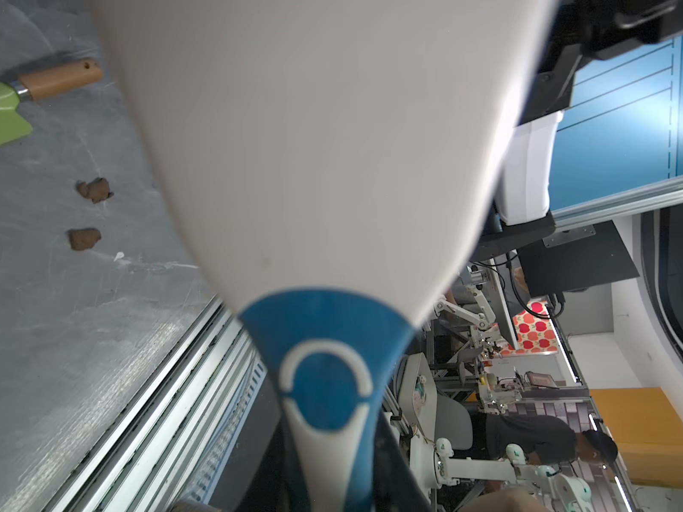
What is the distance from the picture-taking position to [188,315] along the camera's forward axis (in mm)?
393

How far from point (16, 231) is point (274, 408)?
1.318 ft

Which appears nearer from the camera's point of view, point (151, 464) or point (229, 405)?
point (151, 464)

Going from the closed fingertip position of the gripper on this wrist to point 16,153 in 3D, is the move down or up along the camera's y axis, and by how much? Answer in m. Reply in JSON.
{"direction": "up", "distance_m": 0.144}

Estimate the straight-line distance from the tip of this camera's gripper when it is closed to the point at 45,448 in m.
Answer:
0.324

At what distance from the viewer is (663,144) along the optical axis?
0.595 m

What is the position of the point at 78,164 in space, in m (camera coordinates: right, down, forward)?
(-0.299, -0.098, 0.316)

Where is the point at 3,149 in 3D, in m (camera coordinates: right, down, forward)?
(-0.326, -0.097, 0.265)

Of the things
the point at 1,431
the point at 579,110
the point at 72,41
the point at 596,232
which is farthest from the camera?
the point at 596,232

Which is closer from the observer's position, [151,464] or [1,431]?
[1,431]

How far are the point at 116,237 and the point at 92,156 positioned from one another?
9.4 centimetres

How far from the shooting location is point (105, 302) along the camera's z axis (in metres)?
0.313

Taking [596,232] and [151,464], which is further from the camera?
[596,232]

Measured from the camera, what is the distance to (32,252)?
26.8cm

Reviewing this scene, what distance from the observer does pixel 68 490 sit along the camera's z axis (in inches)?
10.20

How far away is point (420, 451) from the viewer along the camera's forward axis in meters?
0.902

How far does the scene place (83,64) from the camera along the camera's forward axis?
12.24 inches

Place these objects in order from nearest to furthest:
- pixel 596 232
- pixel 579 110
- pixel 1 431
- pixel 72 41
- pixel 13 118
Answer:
pixel 1 431, pixel 13 118, pixel 72 41, pixel 579 110, pixel 596 232

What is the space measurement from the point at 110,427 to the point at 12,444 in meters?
0.073

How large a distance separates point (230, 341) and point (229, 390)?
0.214ft

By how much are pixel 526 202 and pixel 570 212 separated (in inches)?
18.54

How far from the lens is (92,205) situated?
0.321 m

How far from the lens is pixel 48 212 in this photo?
0.934 feet

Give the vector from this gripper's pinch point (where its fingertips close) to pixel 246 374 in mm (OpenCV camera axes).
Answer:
(-150, 128, 362)

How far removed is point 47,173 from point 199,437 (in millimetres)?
336

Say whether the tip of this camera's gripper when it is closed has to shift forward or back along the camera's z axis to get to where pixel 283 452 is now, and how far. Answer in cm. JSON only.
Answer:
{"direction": "back", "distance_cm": 2.2}

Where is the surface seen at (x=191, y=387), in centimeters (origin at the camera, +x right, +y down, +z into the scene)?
(-20.0, 16.4, 37.8)
